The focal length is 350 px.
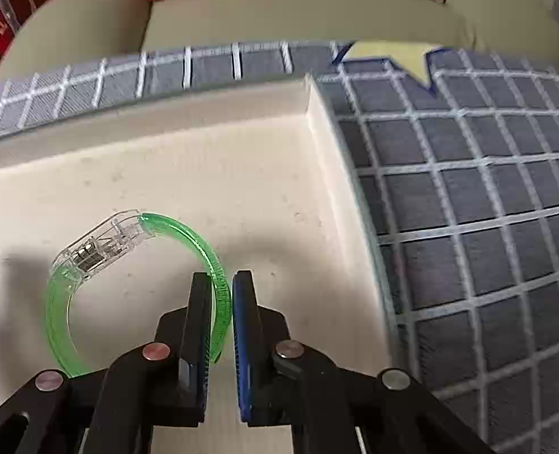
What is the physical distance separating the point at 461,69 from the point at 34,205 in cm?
34.3

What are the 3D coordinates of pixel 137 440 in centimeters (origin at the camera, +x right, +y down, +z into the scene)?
(-2.3, 3.9, 5.0)

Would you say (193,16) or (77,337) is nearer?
(77,337)

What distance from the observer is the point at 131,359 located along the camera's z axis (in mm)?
72

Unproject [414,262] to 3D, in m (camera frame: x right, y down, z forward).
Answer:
(0.074, 0.020, 0.178)

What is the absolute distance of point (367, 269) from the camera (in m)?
0.150

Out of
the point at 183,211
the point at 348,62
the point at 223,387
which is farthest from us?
the point at 348,62

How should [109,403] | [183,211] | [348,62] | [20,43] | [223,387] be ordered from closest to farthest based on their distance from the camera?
1. [109,403]
2. [223,387]
3. [183,211]
4. [348,62]
5. [20,43]

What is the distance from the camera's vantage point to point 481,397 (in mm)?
145

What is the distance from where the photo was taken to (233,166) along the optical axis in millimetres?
201

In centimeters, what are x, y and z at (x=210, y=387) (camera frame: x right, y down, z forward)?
(-3.0, 7.6, 14.9)

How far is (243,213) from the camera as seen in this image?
18.8cm

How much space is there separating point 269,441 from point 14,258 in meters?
0.184

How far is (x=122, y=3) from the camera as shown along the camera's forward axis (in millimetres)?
460

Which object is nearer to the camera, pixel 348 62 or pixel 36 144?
pixel 36 144

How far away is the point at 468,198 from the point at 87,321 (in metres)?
0.230

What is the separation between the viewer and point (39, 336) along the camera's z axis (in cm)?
15.4

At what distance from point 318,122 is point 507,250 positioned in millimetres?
141

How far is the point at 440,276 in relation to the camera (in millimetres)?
174

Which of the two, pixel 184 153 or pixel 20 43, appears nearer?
pixel 184 153

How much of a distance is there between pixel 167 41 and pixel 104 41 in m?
0.094

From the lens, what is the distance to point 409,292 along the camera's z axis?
171 mm

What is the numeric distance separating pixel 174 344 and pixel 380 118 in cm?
19.5
